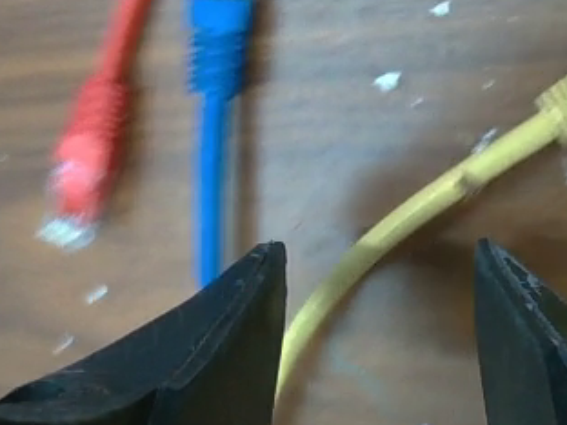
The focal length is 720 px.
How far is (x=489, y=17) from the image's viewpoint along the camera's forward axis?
0.462 ft

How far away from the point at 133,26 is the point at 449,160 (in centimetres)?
8.5

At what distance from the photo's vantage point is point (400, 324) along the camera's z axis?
0.169 meters

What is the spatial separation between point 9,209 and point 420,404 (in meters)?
0.128

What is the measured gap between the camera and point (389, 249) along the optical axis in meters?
0.165

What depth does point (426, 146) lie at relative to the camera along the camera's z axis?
0.155 meters

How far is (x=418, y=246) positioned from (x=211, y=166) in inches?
2.09

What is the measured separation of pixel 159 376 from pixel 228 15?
9.7 cm

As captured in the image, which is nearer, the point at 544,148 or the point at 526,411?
the point at 526,411

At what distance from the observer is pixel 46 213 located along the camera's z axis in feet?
0.688

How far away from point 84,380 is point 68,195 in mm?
113

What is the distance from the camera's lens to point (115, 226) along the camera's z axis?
0.656 feet

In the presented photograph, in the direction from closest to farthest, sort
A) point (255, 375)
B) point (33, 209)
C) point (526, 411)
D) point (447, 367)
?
point (526, 411) < point (255, 375) < point (447, 367) < point (33, 209)

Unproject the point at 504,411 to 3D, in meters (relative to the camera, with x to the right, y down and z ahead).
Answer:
(0.034, 0.031, 0.109)

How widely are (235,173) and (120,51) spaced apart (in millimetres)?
42

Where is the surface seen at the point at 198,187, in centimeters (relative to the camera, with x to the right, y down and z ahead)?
(-2.1, -0.6, 18.4)

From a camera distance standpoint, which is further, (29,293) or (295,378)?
(29,293)

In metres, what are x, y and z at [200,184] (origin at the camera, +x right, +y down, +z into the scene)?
(-0.020, -0.007, 0.179)

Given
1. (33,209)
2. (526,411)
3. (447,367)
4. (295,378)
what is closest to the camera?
(526,411)

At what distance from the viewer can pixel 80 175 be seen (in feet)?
0.612

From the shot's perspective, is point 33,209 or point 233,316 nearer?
point 233,316

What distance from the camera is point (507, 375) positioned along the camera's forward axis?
10.6 centimetres

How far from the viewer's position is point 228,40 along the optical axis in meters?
0.161
